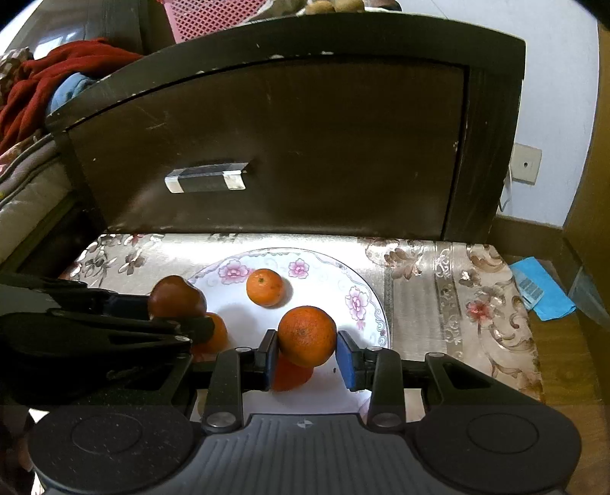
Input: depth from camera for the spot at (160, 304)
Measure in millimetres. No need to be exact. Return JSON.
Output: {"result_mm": 161}
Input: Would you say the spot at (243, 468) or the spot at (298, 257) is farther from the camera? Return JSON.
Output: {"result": "spot at (298, 257)"}
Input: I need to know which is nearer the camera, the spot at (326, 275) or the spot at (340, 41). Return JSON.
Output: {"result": "spot at (340, 41)"}
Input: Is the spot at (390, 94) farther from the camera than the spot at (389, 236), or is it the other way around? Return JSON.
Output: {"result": "spot at (389, 236)"}
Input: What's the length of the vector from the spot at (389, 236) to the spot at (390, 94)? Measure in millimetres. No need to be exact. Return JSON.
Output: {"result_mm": 133}
